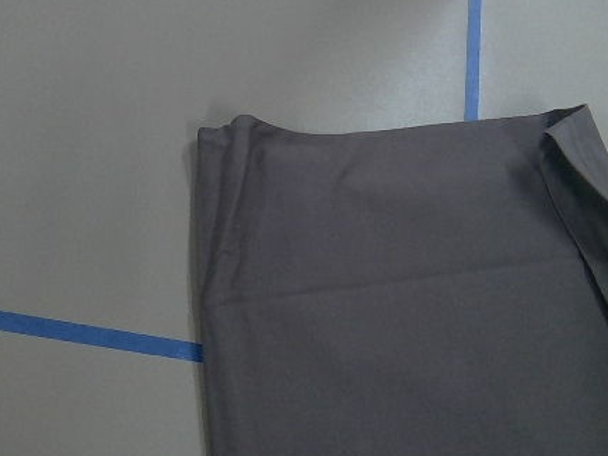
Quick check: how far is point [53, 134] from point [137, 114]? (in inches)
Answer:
2.0 inches
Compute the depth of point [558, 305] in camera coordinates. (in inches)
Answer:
16.4 inches
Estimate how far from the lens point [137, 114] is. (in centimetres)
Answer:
39.3 centimetres
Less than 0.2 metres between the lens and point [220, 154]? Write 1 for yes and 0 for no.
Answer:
0
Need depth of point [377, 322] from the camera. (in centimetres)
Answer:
38.5 centimetres
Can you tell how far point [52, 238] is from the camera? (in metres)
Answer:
0.358 metres
